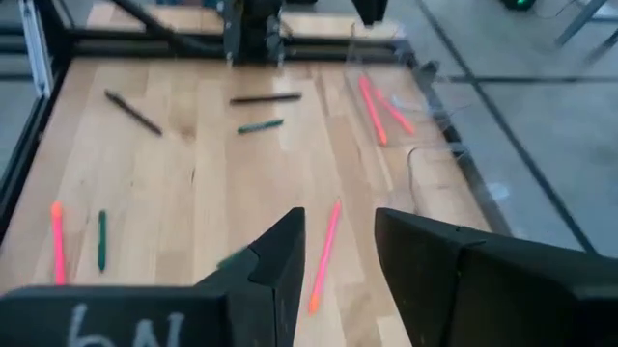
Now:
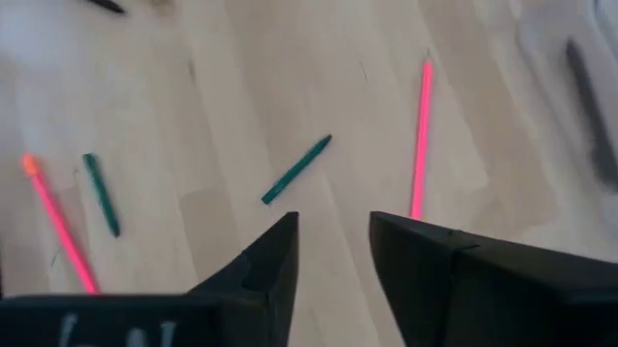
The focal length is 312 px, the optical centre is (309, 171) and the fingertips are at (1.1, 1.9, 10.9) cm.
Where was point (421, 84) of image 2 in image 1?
[332, 213]
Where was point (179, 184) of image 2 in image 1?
[161, 244]
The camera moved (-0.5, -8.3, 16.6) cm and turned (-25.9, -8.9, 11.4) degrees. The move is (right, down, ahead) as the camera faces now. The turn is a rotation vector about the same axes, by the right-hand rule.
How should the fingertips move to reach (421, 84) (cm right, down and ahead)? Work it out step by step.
In image 1: (332, 213)
Lens distortion: small
With the camera's turn undone = (332, 213) rotated by (25.9, 8.9, -11.4) degrees = (378, 57)
Disparity in x = 378 - 421 = -43 px
Pixels from centre = 378 - 309 = 69 px
Depth = (focal length × move right - pixels from centre × move ahead) / disparity = (312 × (-0.5) - 69 × 16.6) / (-43) = (-156 - 1145.4) / (-43) = -1301.4 / (-43) = 30.3 cm
Right of the camera = (x - centre x) × depth / focal length = (421 - 309) × 30.3 / 312 = 10.9 cm
Down from the camera = (y - centre y) × depth / focal length = (84 - 171) × 30.3 / 312 = -8.4 cm
From the fingertips = (right, down, depth) - fingertips = (10.9, -8.4, 30.3) - (1.1, 1.9, 10.9) = (9.8, -10.3, 19.4) cm
Between the fingers? no
